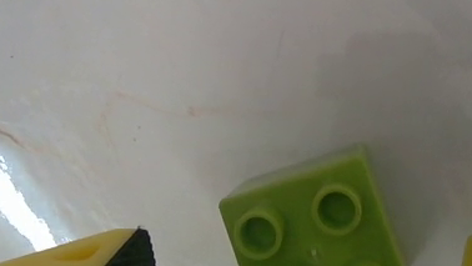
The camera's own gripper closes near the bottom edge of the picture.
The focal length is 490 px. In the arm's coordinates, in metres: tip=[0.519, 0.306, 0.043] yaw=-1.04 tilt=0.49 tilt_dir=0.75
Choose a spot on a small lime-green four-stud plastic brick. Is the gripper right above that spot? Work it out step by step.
Small lime-green four-stud plastic brick: at (319, 260)
Where the gripper would land: (308, 248)
Gap right in the image ≈ 0.002 m
Gap up in the image ≈ -0.002 m
Image right, in the arm's axes = (cos(yaw), sin(yaw)) = (cos(-1.04), sin(-1.04)) = (0.506, -0.862)
Image up, in the arm's axes = (-sin(yaw), cos(yaw)) = (0.862, 0.506)
Move = gap right * image right + gap up * image up = 0.002 * (0.506, -0.862) + (-0.002) * (0.862, 0.506) = (-0.001, -0.003) m
Target = tip + move = (0.519, 0.306) + (-0.001, -0.003) = (0.518, 0.303) m
Distance to move = sqrt((-0.001)^2 + (-0.003)^2) = 0.003 m
Lined up (within 0.02 m)? 0.003 < 0.02, so yes
